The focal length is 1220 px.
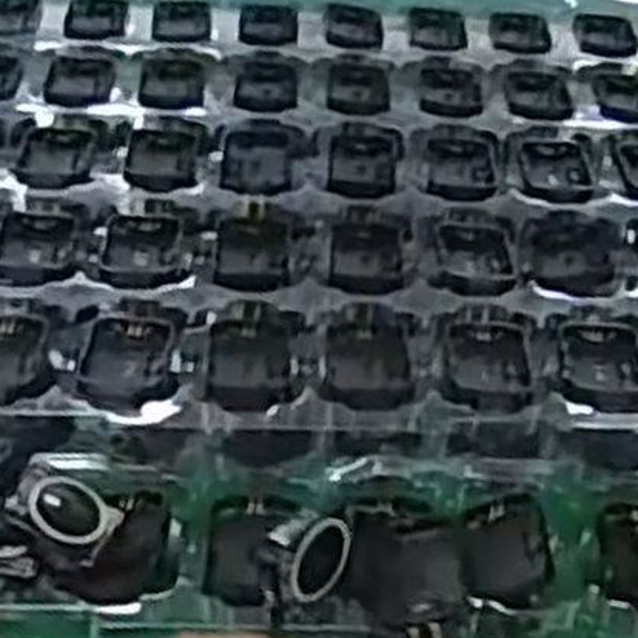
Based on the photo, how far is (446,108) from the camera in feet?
2.004

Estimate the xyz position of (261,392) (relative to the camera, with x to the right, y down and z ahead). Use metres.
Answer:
(-0.022, 0.028, 0.468)

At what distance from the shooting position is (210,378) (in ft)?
1.544

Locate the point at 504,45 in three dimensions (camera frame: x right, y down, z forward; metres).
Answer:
(0.102, -0.150, 0.658)

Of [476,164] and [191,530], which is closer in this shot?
[191,530]

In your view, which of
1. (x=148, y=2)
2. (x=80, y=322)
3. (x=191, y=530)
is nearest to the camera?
(x=191, y=530)

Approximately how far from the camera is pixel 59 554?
0.424m

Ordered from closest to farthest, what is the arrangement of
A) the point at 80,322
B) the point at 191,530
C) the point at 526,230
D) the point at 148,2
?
the point at 191,530 → the point at 80,322 → the point at 526,230 → the point at 148,2

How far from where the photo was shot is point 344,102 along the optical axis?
612mm

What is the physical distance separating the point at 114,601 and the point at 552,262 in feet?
0.762

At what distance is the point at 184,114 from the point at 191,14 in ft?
0.328

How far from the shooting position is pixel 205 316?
48.9 cm

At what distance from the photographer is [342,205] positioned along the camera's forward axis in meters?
0.551

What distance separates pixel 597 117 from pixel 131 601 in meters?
0.339

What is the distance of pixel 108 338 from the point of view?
0.480 metres

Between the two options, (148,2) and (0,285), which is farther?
(148,2)

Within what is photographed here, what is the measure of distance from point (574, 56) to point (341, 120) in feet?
0.485

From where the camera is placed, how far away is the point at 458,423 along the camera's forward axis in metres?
0.463

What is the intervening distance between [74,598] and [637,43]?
0.439m

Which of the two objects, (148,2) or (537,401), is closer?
(537,401)

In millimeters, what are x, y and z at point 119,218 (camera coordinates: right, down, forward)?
(-87, -44, 535)

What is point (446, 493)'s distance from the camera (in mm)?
453

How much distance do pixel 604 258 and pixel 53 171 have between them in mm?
251
